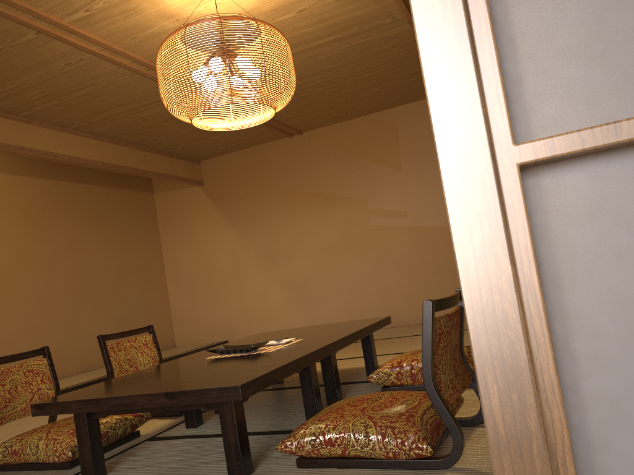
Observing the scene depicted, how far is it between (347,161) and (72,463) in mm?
4755

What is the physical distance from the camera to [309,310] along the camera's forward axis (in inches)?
266

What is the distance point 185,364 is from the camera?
9.06ft

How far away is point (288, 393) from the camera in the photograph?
11.2 feet

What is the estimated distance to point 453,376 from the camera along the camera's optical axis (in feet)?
6.31

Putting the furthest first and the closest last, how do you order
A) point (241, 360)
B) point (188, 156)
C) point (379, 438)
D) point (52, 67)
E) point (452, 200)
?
point (188, 156), point (52, 67), point (241, 360), point (379, 438), point (452, 200)

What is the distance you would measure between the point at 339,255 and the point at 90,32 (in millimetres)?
3798

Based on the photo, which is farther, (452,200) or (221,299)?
(221,299)

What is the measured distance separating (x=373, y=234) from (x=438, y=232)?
755 mm

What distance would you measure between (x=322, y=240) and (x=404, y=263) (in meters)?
1.04

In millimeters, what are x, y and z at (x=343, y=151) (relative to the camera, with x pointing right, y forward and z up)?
(322, 6567, 1157)

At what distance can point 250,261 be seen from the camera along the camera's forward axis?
7.06 meters

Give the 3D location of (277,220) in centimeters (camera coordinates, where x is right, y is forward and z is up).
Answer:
(-49, 691, 35)

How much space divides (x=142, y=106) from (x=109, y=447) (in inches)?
130

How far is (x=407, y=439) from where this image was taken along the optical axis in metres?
1.79

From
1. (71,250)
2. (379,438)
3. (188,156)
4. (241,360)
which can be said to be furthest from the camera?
(188,156)

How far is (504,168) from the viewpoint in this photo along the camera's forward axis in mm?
254

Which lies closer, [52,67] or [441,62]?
[441,62]

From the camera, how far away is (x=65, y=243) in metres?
6.06

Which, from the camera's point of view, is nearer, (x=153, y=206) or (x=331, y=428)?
(x=331, y=428)

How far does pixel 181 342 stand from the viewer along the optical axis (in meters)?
7.47

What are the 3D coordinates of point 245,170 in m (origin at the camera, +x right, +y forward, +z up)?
(-0.92, 7.08, 1.01)

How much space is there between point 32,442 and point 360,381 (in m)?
1.82
